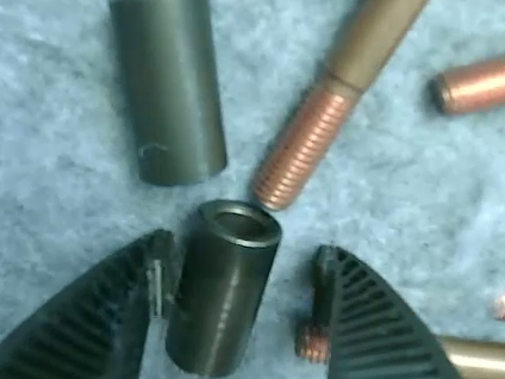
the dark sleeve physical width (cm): 2
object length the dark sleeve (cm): 4
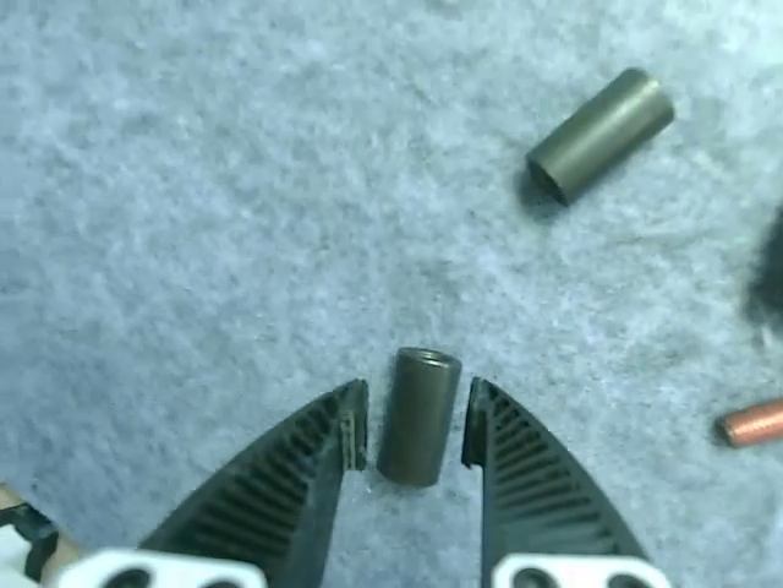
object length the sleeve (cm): 4
